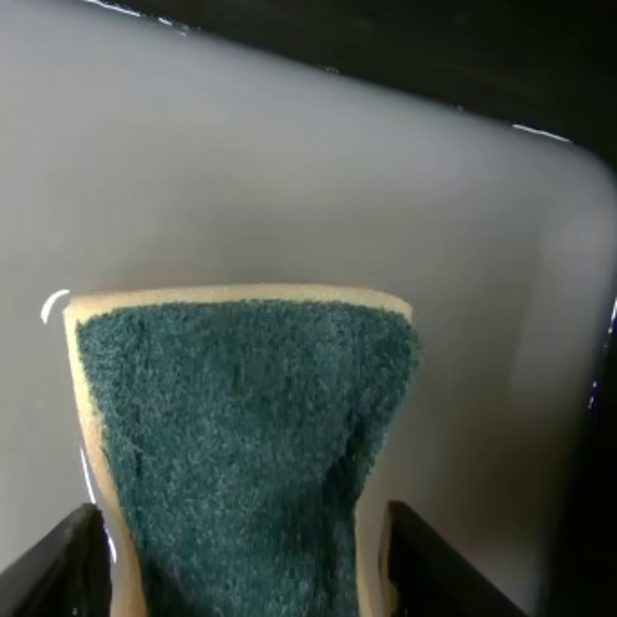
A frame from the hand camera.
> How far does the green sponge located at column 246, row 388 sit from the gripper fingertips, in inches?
about 1.1 in
